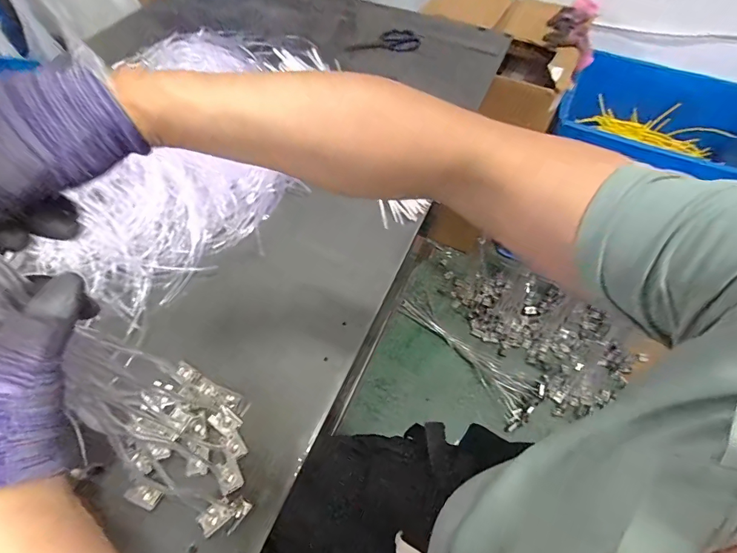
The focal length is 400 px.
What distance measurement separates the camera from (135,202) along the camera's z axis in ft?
2.110

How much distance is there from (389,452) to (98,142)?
55.3cm

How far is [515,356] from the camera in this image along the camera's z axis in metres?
1.349

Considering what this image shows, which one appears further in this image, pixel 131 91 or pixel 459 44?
pixel 459 44

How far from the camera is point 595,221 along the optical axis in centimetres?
23.4

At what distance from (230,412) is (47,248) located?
41.5 cm

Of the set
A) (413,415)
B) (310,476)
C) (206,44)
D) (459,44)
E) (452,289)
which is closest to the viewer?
(310,476)

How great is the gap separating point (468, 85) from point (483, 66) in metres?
0.058

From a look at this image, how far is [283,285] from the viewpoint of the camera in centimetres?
64.9

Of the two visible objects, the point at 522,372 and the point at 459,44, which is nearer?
the point at 459,44

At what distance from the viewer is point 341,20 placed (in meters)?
1.104

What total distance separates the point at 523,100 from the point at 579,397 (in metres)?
0.915

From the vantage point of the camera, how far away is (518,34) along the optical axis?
46.58 inches

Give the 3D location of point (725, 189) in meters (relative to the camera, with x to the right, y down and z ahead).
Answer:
(0.186, -0.045, 0.211)

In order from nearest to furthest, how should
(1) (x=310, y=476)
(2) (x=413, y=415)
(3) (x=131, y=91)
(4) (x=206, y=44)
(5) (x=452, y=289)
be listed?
(3) (x=131, y=91), (1) (x=310, y=476), (4) (x=206, y=44), (2) (x=413, y=415), (5) (x=452, y=289)

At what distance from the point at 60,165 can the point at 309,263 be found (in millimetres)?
459

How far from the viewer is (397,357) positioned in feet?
4.396

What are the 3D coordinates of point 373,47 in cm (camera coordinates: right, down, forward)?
(1.4, -59.7, 104.5)

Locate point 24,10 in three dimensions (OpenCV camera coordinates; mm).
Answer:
(-1613, -1246, 1861)

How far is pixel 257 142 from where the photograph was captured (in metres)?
0.247

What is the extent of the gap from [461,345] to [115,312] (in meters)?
1.059

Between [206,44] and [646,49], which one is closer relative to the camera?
[206,44]

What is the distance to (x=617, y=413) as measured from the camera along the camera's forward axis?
8.88 inches
